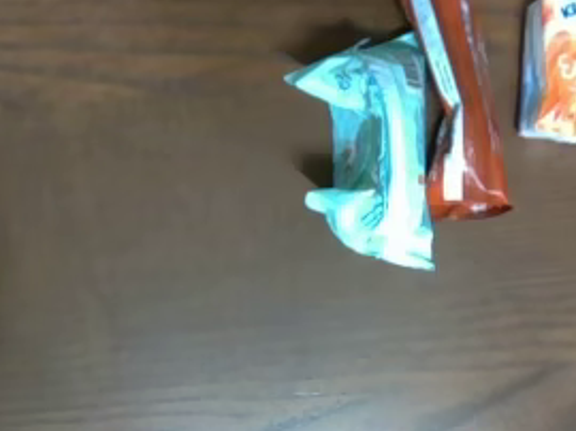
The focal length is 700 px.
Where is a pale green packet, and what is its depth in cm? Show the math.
Position in the image: (368, 80)
Edges: (355, 48), (363, 252)
Size in pixels = √((363 - 355)² + (252 - 48)²) = 204 px
True size ≈ 10.0 cm
Depth = focal length · true size / size in pixels = 700 · 10.0 / 204 = 34.3 cm
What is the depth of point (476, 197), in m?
0.37
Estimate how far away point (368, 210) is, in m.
0.34
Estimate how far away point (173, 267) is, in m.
0.37
